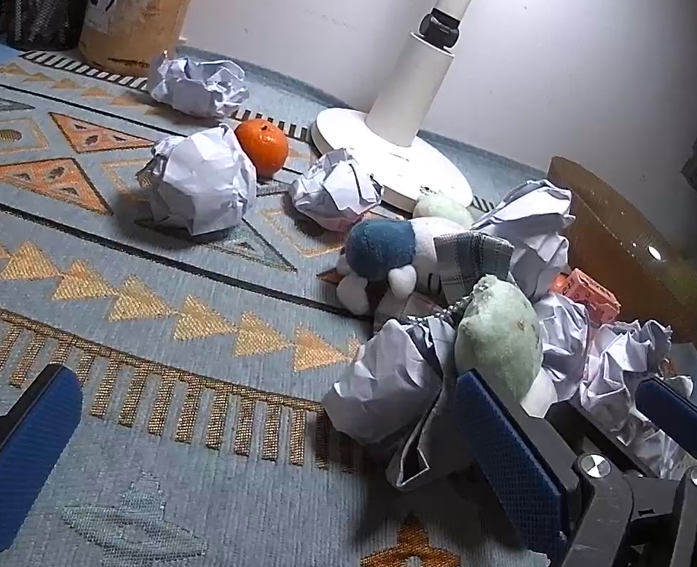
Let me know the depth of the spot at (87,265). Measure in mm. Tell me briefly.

The spot at (87,265) sits 172 millimetres from the camera.

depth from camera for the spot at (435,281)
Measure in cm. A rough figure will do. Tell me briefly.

The spot at (435,281) is at a depth of 22 centimetres.

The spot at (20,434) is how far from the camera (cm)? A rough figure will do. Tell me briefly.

Seen from the camera, the spot at (20,434) lies at a depth of 7 centimetres.

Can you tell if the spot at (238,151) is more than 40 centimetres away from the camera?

No.

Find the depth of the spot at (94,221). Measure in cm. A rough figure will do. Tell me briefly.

Along the camera's viewing axis, the spot at (94,221) is 19 centimetres out.

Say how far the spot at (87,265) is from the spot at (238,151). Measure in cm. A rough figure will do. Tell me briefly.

The distance of the spot at (87,265) from the spot at (238,151) is about 9 centimetres.

